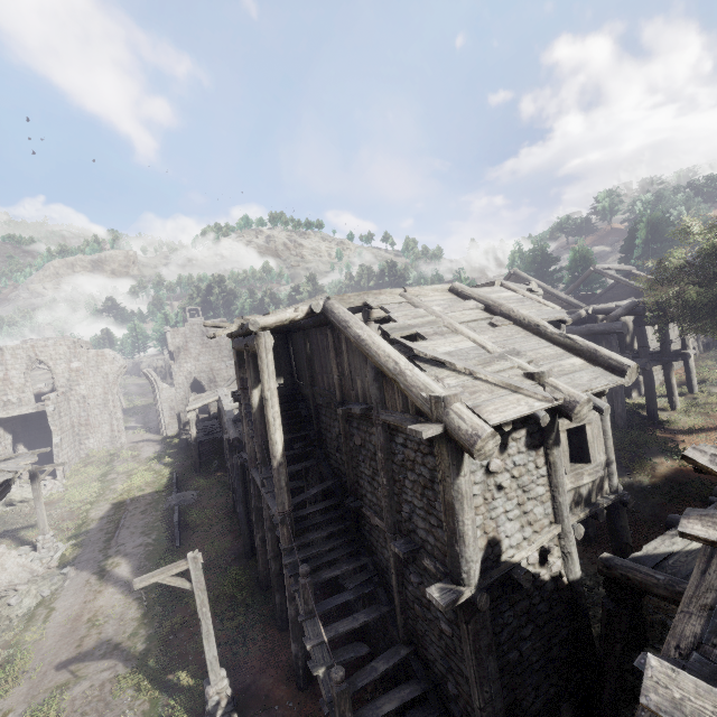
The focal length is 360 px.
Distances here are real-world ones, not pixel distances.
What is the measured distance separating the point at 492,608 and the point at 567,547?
7.26 feet

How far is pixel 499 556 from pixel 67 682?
14.1 meters

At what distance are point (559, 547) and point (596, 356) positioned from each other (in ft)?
14.2

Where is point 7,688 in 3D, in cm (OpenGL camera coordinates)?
(-1100, -1033, -1123)

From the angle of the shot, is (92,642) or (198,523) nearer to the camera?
(92,642)

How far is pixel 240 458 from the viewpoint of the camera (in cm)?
1540

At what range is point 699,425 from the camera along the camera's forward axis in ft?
55.8

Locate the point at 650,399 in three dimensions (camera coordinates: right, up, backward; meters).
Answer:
(14.49, -2.03, -17.80)

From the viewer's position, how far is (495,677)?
20.9 ft

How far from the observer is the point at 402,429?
7895 mm

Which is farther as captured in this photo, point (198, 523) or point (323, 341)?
point (198, 523)

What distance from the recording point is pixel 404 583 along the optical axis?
8461 millimetres

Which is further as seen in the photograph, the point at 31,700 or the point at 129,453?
the point at 129,453

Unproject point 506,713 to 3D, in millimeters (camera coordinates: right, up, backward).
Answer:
(2725, -6510, -6582)

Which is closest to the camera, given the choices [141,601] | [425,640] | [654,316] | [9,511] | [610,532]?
[425,640]

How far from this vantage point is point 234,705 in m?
10.0

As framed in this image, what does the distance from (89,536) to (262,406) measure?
52.9ft

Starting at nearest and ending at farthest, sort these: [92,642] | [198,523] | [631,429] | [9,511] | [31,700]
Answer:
[31,700], [92,642], [631,429], [198,523], [9,511]

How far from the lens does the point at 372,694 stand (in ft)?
31.9

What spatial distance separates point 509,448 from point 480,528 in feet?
5.30

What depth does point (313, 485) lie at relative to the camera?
1461cm

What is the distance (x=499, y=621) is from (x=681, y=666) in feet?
12.6

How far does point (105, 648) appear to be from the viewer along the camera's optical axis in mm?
12508
